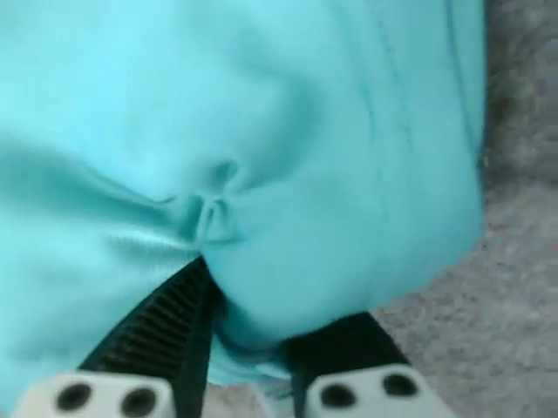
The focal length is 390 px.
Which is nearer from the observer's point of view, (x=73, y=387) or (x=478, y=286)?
(x=73, y=387)

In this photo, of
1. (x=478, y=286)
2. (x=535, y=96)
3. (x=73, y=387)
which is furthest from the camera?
(x=478, y=286)

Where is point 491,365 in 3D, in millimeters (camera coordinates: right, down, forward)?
(73, 54, 133)

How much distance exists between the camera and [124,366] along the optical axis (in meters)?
0.08

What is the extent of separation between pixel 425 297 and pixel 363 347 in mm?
45

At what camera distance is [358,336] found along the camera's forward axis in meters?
0.09

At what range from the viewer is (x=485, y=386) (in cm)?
13.7

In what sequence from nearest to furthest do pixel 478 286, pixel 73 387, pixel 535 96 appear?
pixel 73 387 → pixel 535 96 → pixel 478 286

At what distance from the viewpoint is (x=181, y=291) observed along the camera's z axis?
0.10 metres

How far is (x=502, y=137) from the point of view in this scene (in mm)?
102

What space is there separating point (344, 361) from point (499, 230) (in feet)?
0.20

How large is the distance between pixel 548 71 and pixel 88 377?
0.12 m

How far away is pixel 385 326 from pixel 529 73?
84 millimetres

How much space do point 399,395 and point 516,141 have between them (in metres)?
0.07

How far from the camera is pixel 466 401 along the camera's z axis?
14.1 cm

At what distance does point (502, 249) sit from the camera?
115 millimetres

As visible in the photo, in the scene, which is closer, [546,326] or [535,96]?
[535,96]

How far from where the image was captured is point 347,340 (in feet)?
0.30

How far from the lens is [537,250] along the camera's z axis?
11.4 centimetres

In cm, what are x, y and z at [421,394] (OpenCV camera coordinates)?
(2.8, 3.6, 7.5)

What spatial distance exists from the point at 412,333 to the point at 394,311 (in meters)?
0.01

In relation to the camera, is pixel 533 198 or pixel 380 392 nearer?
pixel 380 392

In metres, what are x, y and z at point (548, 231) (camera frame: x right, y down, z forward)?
(0.077, 0.008, 0.111)
